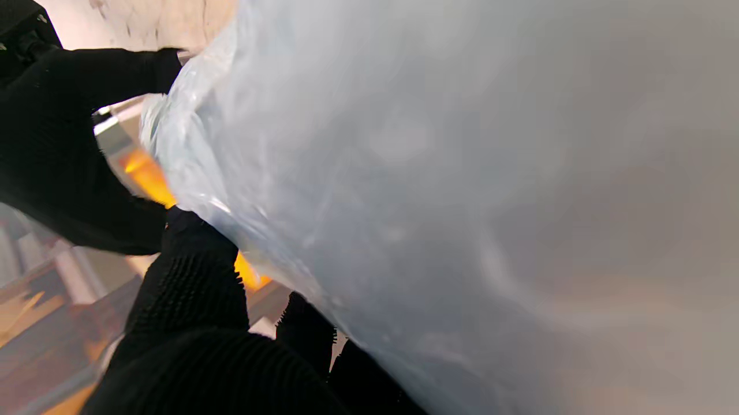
The z-distance from the camera to the point at (99,312) is 53.0 centimeters.
The distance from the point at (99,312) to the point at (276,297) is 30.8 centimeters.
From the viewpoint of this photo, the point at (276,297) is 52.2 centimeters away.
The distance between the camera and the point at (99,295) comes out to 55.5 centimeters.
From the lens, the point at (96,323) is about 51.4 centimeters away.
The distance between the camera and the point at (64,308) comes out to 54.2 centimeters.
